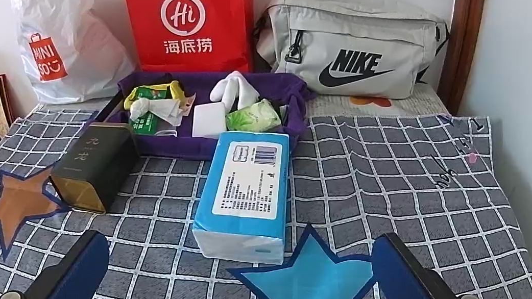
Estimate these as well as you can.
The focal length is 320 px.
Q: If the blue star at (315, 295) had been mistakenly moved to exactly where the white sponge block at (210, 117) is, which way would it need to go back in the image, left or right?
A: Right.
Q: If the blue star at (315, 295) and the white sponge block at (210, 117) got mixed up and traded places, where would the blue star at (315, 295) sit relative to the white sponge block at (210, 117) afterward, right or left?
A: Left.
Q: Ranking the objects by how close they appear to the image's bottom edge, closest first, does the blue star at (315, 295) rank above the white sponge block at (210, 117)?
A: Yes.
